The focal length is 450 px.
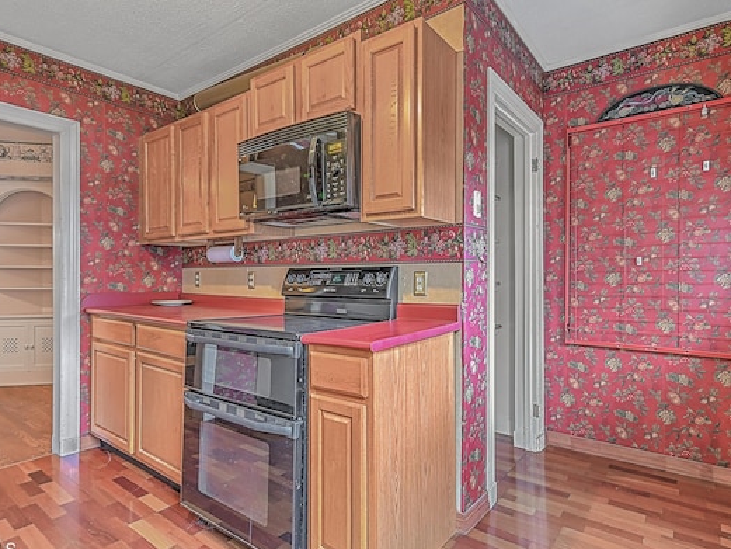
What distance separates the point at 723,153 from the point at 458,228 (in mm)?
1604

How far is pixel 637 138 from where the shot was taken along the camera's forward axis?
2.58 m

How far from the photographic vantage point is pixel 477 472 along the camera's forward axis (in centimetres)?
212

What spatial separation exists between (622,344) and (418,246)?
1.50m

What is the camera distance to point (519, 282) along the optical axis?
292 centimetres

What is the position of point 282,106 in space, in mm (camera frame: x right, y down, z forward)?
(-413, -852, 2298)

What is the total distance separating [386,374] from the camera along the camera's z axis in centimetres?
155

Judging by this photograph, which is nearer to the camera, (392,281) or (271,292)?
(392,281)

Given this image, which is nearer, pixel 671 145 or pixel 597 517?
pixel 597 517

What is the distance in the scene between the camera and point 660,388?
2.50 metres

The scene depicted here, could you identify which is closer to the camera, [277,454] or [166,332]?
[277,454]

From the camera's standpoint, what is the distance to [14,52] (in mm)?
2865

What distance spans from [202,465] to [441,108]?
75.3 inches

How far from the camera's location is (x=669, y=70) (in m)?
2.49

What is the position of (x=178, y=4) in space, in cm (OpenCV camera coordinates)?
(-96, -140, 239)

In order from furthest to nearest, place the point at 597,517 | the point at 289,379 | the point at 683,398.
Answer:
the point at 683,398
the point at 597,517
the point at 289,379

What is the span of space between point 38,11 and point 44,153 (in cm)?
276

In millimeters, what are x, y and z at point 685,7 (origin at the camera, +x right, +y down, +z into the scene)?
(1656, -1377, 2224)

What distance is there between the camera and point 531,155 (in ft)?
9.45

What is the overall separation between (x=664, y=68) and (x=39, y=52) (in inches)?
150

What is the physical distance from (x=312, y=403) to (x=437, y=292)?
0.78 meters

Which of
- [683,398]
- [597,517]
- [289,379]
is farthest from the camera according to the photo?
[683,398]

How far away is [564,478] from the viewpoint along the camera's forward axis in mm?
2460
